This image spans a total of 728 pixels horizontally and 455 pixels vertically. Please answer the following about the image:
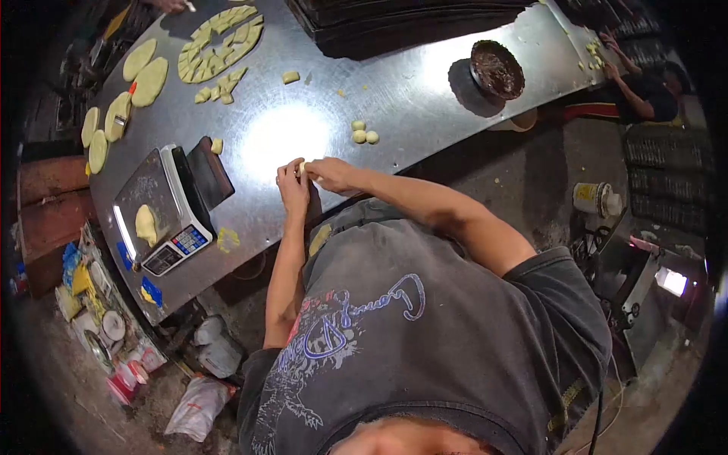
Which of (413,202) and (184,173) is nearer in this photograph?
(413,202)

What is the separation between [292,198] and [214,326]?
1400 millimetres

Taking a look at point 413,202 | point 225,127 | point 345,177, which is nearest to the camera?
point 413,202

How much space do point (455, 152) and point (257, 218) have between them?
1.33 metres

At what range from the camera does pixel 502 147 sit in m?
1.45

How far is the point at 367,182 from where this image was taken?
448 millimetres

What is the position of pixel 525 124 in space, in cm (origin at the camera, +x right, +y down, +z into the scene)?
(90.5, -62.1, 100.0)

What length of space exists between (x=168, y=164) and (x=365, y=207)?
58.5cm

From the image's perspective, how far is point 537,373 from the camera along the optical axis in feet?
0.38

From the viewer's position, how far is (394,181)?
40.6 cm

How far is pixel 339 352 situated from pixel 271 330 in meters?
0.23

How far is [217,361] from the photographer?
1236 millimetres

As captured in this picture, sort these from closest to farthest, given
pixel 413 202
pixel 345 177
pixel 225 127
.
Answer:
pixel 413 202 → pixel 345 177 → pixel 225 127

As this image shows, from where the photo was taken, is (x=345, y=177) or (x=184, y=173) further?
(x=184, y=173)

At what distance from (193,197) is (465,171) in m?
1.55

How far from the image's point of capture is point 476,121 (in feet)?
1.94

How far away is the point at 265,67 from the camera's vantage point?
1.651ft

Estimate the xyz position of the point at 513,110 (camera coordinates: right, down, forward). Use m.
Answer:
(0.496, -0.417, 0.595)

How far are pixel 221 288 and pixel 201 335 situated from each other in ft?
1.37

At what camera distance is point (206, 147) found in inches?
20.96

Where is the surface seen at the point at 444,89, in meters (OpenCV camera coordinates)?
(0.224, -0.415, 0.555)

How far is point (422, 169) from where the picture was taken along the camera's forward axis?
1.47m

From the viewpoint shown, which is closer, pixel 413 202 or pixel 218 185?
pixel 413 202
